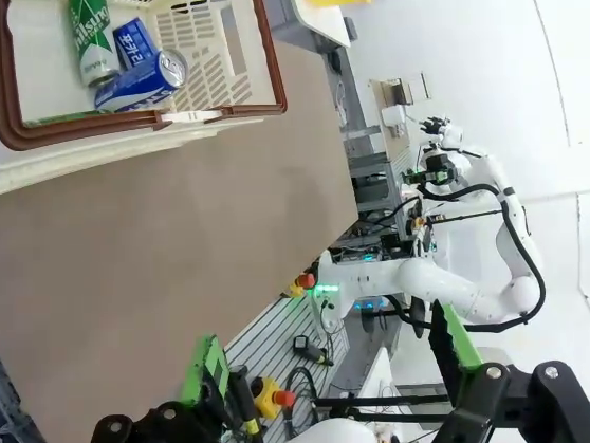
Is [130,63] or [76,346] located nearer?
[76,346]

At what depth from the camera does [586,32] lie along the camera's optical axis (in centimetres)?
305.7

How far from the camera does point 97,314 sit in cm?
42.1

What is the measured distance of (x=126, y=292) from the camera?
46.7cm

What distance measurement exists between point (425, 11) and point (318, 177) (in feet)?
12.738

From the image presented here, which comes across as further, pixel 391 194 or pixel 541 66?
pixel 541 66

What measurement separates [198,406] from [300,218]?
0.843 meters

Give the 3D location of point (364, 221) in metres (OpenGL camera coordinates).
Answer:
(0.592, 0.002, -3.245)

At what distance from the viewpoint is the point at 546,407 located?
0.267ft

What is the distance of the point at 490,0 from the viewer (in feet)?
11.338

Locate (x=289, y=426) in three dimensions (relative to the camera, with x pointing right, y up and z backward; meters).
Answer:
(-0.019, -0.585, -0.988)

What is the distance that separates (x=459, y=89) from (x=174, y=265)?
4.347 meters

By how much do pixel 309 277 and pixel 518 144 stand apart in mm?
4016

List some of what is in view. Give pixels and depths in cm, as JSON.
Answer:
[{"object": "Shopping basket", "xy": [235, 49], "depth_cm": 50.1}, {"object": "desk", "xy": [166, 250], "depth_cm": 54.3}, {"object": "green can", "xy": [89, 20], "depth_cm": 39.1}, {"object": "blue can", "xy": [140, 80], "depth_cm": 40.7}]

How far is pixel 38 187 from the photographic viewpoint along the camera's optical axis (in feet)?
1.215

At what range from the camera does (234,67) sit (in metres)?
0.515

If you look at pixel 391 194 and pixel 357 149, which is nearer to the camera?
pixel 391 194

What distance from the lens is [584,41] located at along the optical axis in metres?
3.118
